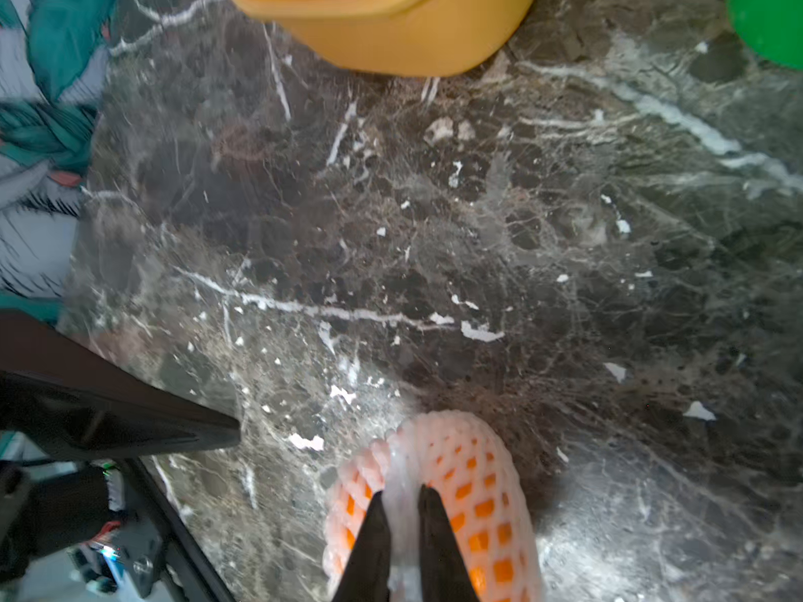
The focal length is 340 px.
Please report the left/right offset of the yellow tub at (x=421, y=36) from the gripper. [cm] 0.7 to the right
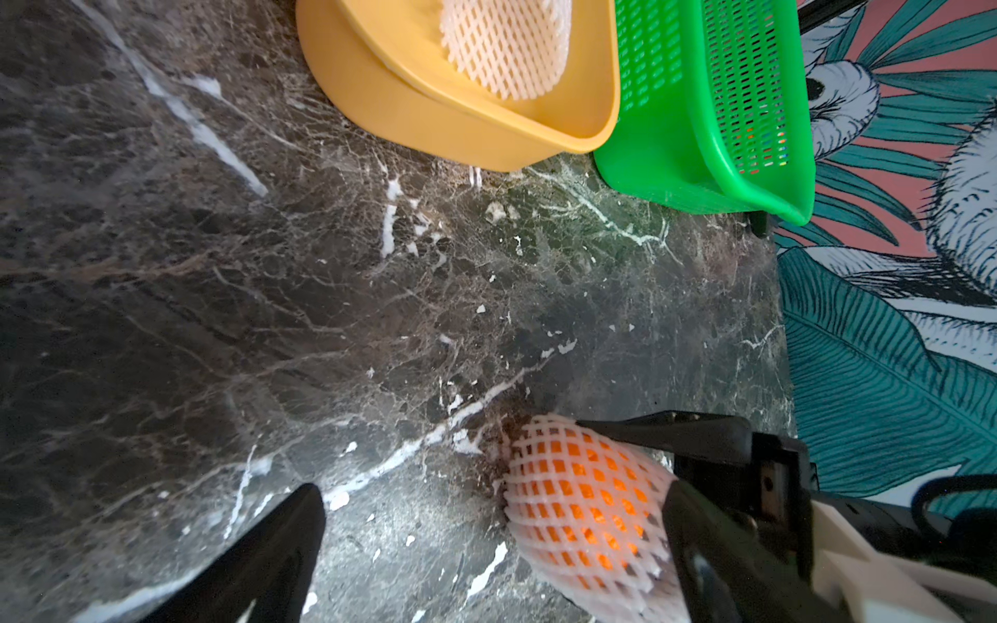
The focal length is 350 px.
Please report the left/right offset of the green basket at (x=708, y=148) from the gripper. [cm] 12.2 to the right
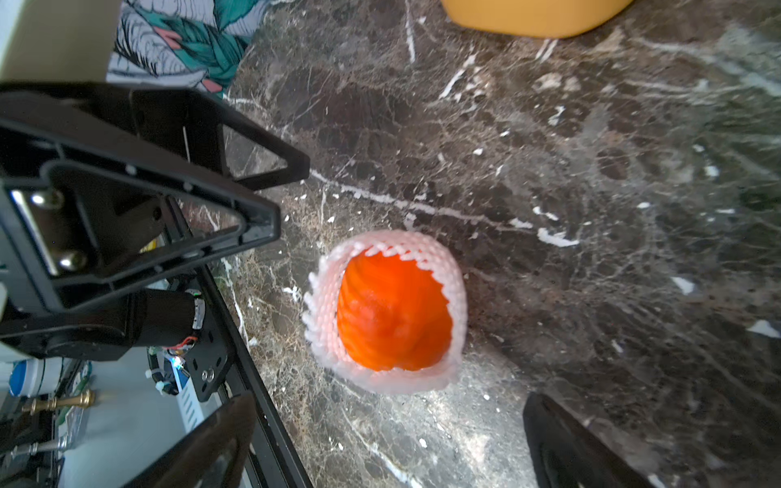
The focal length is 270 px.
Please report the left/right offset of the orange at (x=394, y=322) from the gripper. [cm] 0.3 to the right
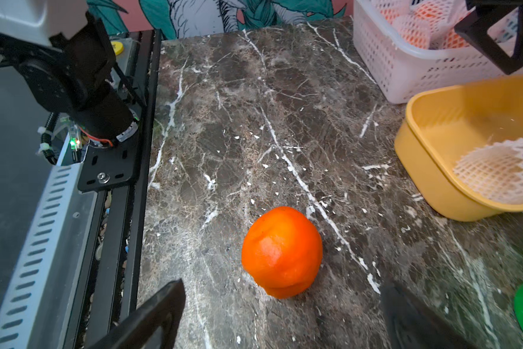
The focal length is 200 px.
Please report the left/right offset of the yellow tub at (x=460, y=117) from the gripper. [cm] 28.7 to the right
